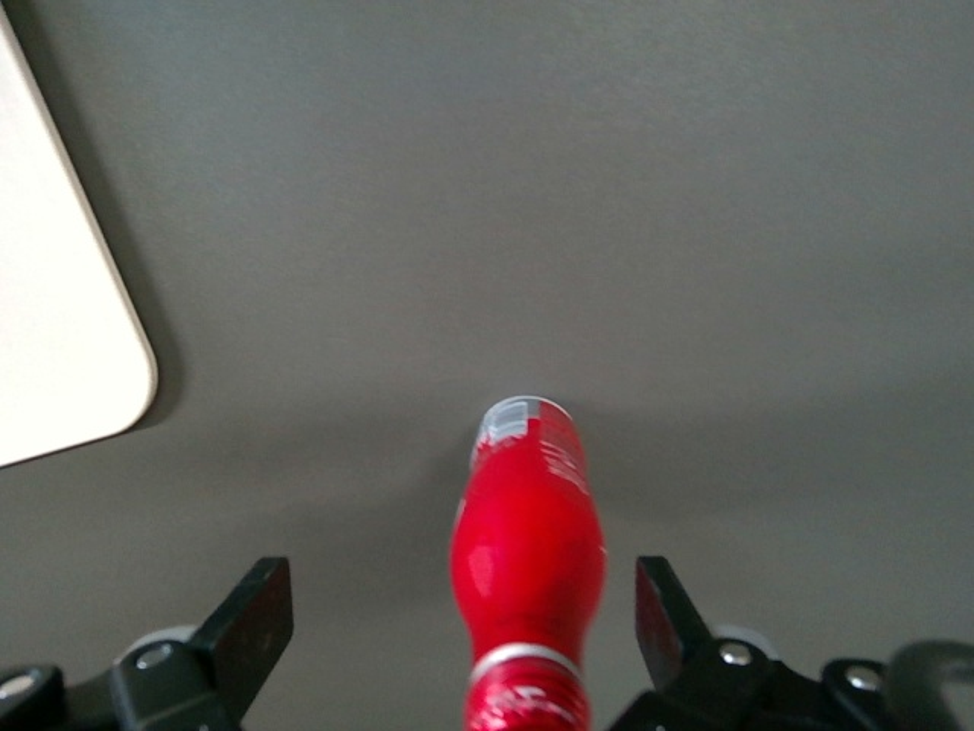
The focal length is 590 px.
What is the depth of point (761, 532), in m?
0.30
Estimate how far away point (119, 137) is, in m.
0.26
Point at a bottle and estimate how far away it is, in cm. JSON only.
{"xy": [525, 552], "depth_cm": 15.2}
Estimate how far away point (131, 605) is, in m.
0.31
